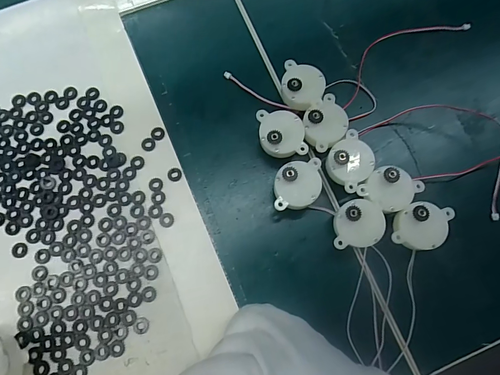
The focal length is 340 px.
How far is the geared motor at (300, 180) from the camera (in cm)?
24.5
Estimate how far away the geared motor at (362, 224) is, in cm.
23.9
